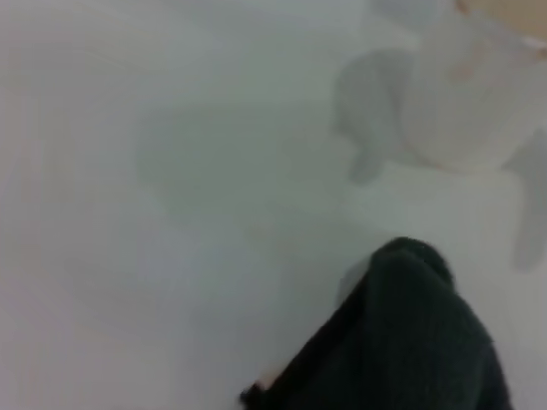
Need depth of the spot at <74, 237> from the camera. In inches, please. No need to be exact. Estimated at 9 inches.
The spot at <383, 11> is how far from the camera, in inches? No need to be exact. About 13 inches from the camera.
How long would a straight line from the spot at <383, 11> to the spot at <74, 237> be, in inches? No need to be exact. That's roughly 8 inches.
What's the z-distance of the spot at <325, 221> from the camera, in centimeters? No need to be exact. 24 centimeters or so.
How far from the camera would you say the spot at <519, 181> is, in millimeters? Around 267 millimeters.
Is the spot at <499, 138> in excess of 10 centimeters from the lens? Yes
